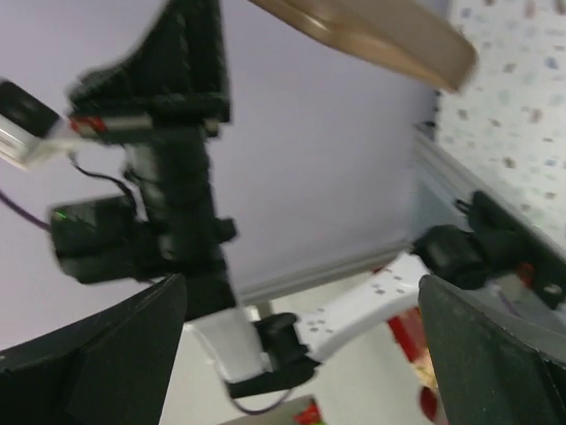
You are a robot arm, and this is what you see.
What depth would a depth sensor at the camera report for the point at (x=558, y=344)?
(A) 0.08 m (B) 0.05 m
A

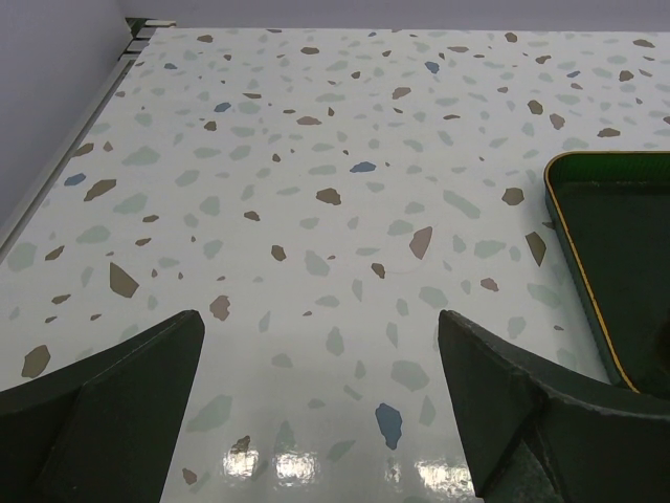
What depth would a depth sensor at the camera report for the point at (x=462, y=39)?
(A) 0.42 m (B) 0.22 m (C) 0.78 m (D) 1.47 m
A

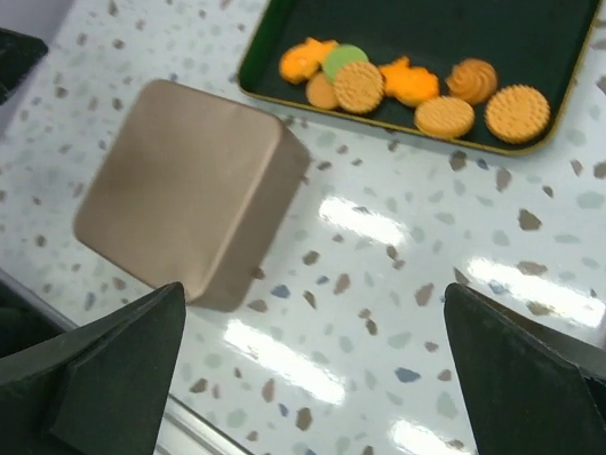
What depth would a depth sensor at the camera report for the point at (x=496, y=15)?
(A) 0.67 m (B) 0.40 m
B

